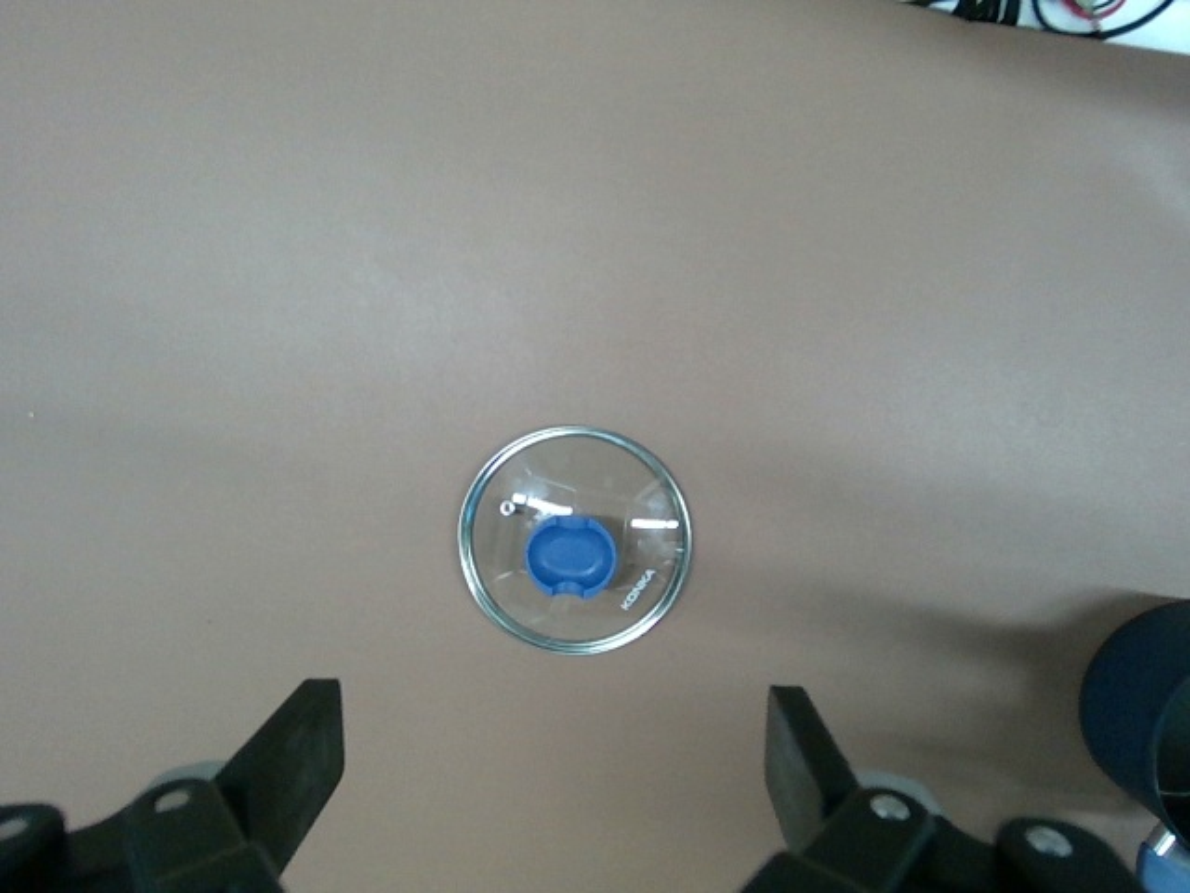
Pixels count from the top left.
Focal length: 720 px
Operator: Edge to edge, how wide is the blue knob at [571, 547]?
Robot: Approximately 0.064 m.
